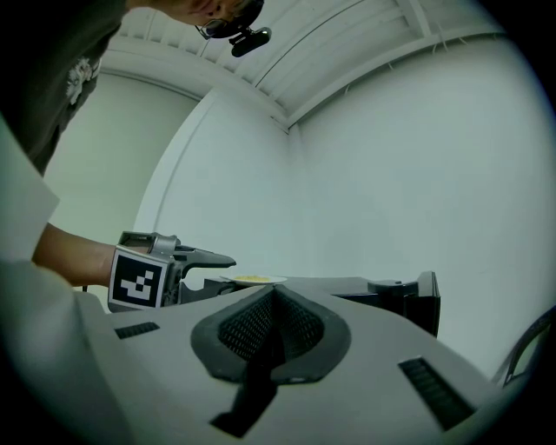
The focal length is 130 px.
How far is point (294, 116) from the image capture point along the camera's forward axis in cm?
133.3

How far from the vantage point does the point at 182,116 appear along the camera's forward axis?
2.759 ft

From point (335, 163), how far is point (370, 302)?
42.34 inches

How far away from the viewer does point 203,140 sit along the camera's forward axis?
0.732 m

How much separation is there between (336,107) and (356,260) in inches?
57.43

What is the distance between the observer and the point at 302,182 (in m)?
1.139

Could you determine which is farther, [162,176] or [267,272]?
[267,272]

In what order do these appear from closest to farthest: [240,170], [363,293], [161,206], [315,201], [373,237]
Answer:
[363,293], [161,206], [373,237], [240,170], [315,201]

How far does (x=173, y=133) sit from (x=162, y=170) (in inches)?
22.73

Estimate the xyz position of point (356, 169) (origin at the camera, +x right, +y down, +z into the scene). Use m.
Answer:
(0.569, -0.385, 0.845)

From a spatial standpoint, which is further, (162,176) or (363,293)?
(162,176)

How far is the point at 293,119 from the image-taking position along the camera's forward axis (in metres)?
1.365

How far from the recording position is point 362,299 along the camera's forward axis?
157 millimetres

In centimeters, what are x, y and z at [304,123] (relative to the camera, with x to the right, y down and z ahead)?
(30.6, -116.6, 134.5)

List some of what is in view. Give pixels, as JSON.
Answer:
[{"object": "noodle plate", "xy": [253, 279]}]

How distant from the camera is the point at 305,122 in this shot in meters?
1.341

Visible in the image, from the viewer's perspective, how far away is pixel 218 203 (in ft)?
2.364

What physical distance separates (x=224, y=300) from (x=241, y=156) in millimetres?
1028
